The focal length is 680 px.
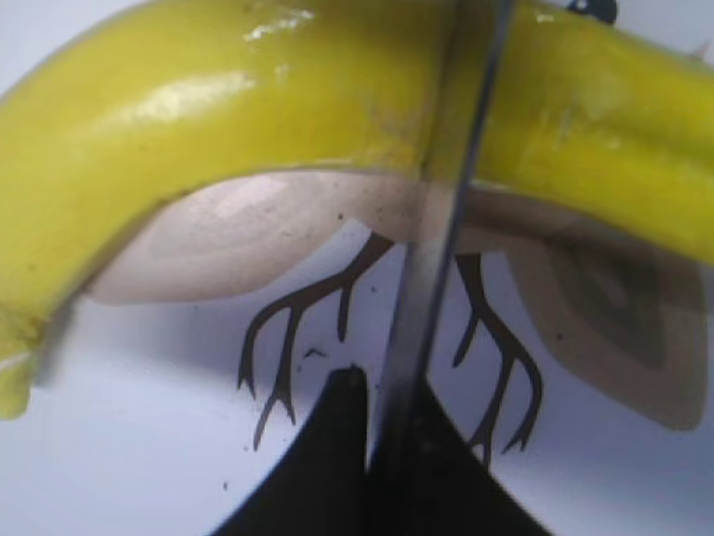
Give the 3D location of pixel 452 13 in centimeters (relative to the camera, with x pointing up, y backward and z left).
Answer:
(4.1, -10.8, -1.5)

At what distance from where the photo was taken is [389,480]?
0.342 feet

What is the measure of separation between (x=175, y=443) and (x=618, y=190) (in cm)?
11.0

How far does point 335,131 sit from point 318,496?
0.055 m

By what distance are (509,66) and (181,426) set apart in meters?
0.107

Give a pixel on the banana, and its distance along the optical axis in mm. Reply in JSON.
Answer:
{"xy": [221, 95], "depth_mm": 105}

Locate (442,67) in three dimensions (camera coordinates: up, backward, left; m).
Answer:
(0.032, -0.107, -0.014)

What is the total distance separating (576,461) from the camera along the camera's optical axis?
0.160 metres

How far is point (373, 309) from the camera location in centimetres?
14.9

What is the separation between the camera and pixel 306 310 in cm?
15.0

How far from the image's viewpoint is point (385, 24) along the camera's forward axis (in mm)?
106

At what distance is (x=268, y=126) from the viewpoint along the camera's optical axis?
0.106m

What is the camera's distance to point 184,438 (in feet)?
0.522

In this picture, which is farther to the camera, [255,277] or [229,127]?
[255,277]

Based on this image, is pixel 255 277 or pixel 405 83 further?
pixel 255 277

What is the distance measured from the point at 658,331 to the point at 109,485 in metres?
0.129

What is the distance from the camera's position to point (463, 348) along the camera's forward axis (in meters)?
0.152
